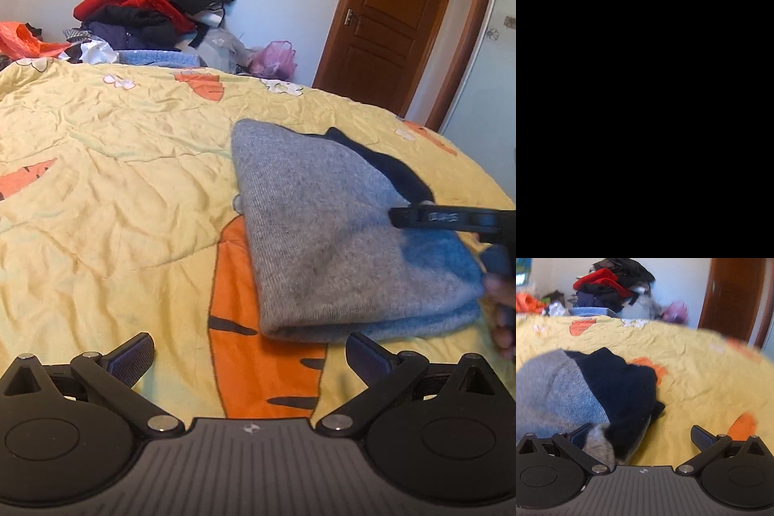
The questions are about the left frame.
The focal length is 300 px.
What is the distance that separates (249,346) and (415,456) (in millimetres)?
125

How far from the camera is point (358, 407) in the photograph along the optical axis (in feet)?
0.213

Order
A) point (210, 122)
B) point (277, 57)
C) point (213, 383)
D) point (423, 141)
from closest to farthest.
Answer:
point (213, 383) < point (210, 122) < point (423, 141) < point (277, 57)

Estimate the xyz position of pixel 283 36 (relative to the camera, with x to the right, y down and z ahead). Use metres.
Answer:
(0.197, -1.623, 1.738)

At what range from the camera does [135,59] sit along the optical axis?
2.065 feet

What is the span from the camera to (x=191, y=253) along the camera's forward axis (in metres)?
0.201

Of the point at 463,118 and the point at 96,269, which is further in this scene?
the point at 463,118

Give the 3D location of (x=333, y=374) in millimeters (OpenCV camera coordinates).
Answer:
(45, 68, 161)

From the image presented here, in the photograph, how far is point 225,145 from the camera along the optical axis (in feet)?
1.065

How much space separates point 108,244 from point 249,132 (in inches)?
6.79

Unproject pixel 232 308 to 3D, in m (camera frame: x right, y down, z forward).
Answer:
(-0.015, 0.031, 0.178)

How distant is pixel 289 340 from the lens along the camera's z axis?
16.2 centimetres

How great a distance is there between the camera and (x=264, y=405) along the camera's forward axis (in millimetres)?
141

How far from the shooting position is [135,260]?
7.28 inches

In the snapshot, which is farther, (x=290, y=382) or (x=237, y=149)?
(x=237, y=149)

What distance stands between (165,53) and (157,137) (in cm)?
56.6

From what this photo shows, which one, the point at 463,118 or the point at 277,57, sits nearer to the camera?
the point at 463,118

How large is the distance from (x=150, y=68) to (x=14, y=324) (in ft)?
1.915

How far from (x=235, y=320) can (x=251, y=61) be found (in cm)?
197.3

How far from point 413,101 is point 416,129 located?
6.939 ft

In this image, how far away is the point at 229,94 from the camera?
1.510 ft

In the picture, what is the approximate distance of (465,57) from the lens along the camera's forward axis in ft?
3.202

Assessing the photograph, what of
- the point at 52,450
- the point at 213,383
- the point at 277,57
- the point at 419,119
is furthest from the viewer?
the point at 419,119
